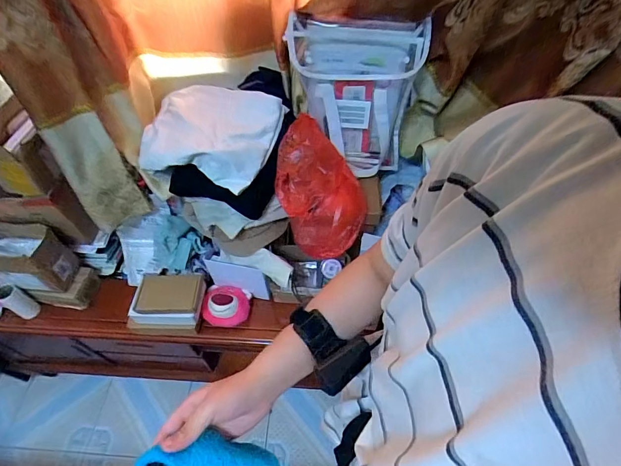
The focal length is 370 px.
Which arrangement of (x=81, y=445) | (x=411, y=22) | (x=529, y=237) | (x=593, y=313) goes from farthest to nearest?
(x=81, y=445)
(x=411, y=22)
(x=529, y=237)
(x=593, y=313)

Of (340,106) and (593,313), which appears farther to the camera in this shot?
(340,106)

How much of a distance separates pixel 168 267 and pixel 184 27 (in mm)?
532

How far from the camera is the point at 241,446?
395 millimetres

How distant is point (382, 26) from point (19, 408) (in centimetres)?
174.7

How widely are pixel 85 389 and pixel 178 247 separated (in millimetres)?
930

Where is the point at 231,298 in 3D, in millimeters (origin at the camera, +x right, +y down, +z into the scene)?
(-186, 153, 858)

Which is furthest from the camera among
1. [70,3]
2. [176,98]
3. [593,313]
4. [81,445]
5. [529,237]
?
[81,445]

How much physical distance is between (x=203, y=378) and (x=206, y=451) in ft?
3.11

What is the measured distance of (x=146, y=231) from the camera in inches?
35.87

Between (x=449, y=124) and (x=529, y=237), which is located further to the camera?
(x=449, y=124)

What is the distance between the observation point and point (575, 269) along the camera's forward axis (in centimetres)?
16.9

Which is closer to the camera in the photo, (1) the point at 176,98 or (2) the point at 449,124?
(2) the point at 449,124

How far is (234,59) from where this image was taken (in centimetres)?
83.5

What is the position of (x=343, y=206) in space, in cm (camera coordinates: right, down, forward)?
(6.9, -5.4, 74.9)

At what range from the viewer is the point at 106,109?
2.337ft

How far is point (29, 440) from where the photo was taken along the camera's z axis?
129.6 cm

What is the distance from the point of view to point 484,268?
21.8 cm

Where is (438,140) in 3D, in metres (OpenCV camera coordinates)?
(0.260, -0.189, 0.743)

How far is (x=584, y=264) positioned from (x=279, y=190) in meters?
0.62

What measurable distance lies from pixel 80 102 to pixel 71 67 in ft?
0.19

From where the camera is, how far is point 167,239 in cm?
89.7

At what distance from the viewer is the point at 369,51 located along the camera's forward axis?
0.73 meters
